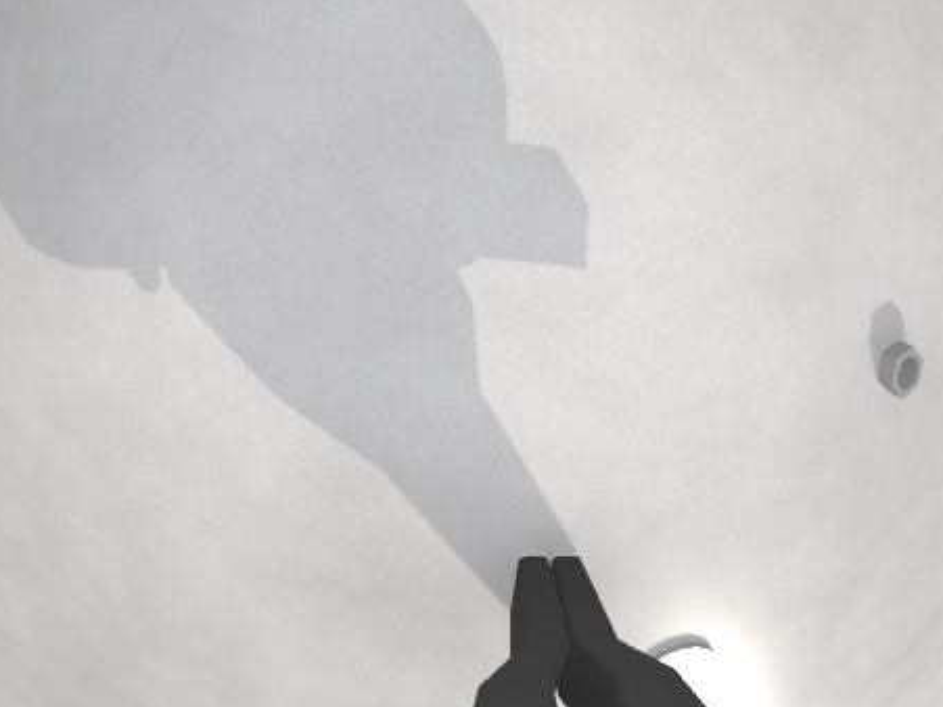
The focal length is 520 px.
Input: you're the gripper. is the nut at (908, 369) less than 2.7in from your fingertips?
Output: no
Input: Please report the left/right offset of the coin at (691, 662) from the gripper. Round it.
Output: 4cm to the right
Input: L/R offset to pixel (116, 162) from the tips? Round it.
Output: 8cm to the left
